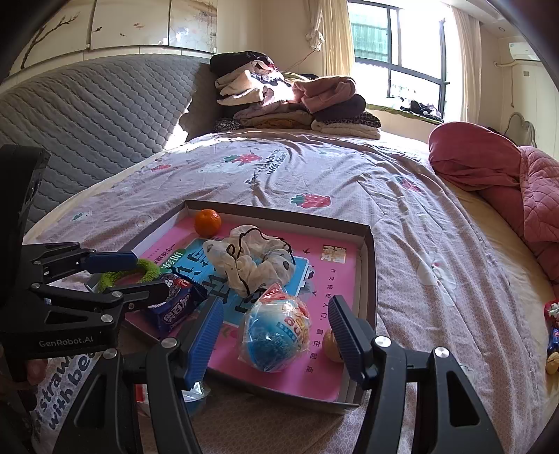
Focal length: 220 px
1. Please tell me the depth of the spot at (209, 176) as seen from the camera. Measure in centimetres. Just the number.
48.3
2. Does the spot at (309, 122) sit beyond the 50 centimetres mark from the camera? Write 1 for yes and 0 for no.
1
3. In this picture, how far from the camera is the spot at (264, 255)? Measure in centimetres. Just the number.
22.0
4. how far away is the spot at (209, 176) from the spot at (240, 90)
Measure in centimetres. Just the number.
92.6
